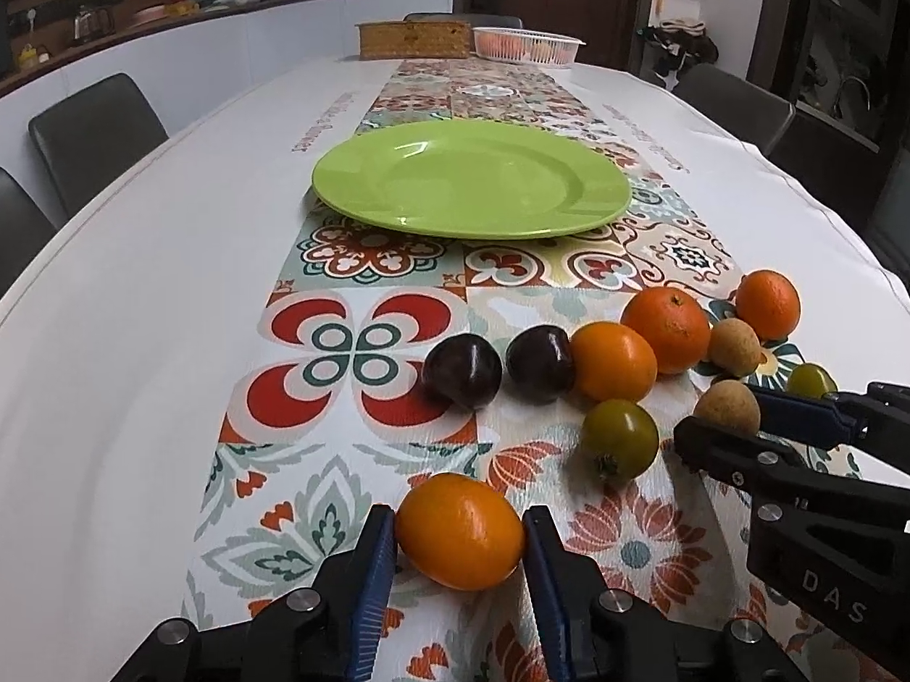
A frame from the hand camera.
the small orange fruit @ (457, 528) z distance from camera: 10 cm
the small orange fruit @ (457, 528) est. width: 3 cm
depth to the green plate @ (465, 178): 29 cm
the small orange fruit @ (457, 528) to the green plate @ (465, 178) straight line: 26 cm
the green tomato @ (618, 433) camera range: 14 cm
